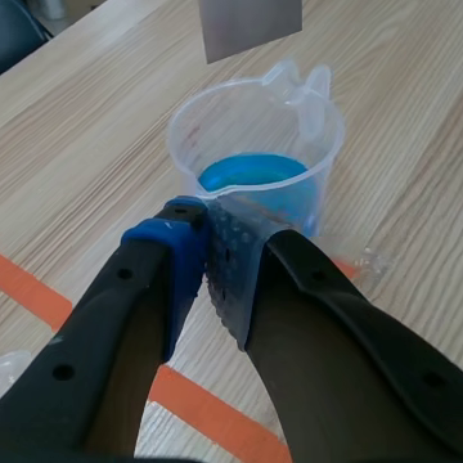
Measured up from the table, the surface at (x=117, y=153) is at 0.0 cm.
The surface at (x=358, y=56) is 0.0 cm above the table.
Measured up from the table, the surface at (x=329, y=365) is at 18.2 cm.
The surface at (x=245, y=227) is 17.9 cm above the table.
